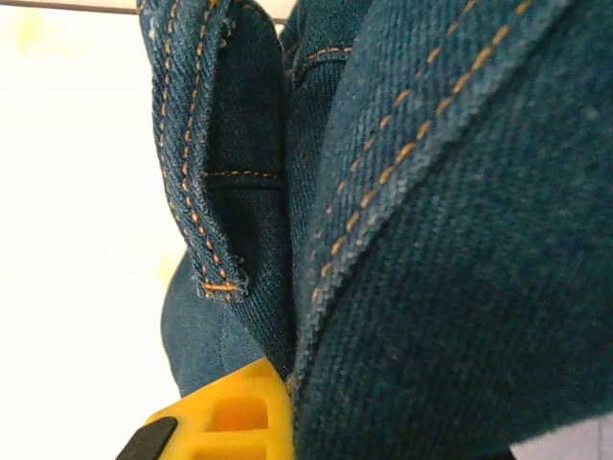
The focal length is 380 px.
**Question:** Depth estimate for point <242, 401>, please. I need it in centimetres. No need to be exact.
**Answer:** 7 cm

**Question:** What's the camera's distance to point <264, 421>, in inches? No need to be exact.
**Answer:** 3 in

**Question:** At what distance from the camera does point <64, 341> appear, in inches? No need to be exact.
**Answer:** 12 in

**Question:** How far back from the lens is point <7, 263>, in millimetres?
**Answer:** 332 mm

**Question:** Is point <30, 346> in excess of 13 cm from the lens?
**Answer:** Yes

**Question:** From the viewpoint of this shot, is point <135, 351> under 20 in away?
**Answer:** Yes

